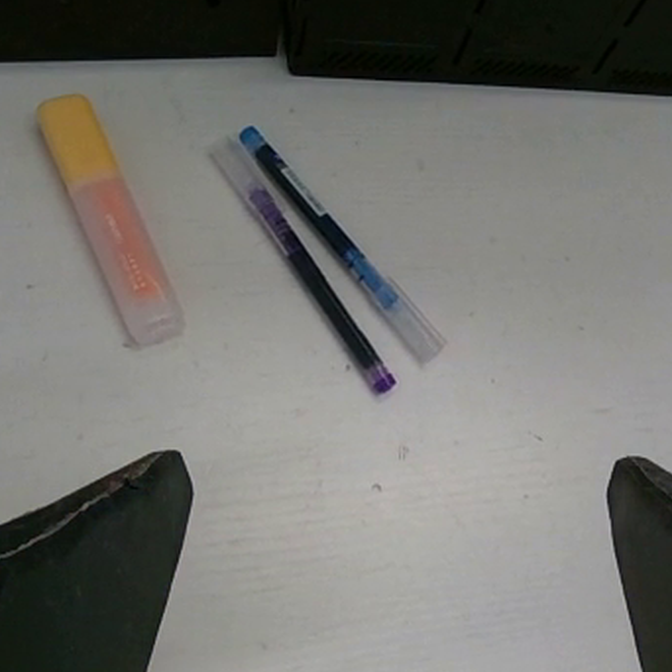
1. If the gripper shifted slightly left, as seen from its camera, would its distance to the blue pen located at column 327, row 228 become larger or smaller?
smaller
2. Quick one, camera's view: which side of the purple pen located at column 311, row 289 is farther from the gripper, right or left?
left
